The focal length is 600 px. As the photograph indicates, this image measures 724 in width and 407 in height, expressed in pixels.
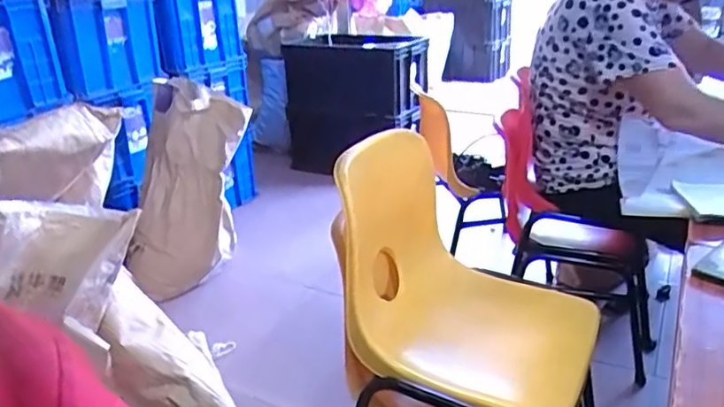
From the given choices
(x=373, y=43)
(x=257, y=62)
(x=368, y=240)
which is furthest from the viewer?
(x=257, y=62)

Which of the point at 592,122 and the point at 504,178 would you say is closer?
the point at 592,122

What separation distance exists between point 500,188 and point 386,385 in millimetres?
830

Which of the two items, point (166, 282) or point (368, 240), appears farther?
point (166, 282)

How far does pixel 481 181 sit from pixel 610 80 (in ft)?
1.892

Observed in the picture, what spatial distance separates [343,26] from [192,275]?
1440 mm

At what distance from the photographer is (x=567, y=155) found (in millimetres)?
1265

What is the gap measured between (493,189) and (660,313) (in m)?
0.554

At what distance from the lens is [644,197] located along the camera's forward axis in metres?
0.878

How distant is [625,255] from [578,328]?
582 millimetres

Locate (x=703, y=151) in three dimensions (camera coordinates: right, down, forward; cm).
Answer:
(60.1, -9.1, 106.1)

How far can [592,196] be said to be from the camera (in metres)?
1.257

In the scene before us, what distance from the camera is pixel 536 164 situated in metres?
1.349

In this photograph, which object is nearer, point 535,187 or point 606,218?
point 606,218

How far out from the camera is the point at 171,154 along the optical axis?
1809 mm

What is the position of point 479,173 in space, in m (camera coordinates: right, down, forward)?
(0.329, -0.083, 1.689)

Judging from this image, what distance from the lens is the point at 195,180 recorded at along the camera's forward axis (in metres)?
1.848

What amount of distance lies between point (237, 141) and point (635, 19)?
1.160 meters

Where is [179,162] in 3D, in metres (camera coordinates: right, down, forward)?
(-0.545, -0.123, 1.798)

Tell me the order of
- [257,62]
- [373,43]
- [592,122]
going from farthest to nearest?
[257,62]
[373,43]
[592,122]

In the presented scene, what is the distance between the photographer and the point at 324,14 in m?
2.712

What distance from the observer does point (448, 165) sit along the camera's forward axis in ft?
5.641

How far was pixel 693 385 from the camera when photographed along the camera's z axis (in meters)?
0.549
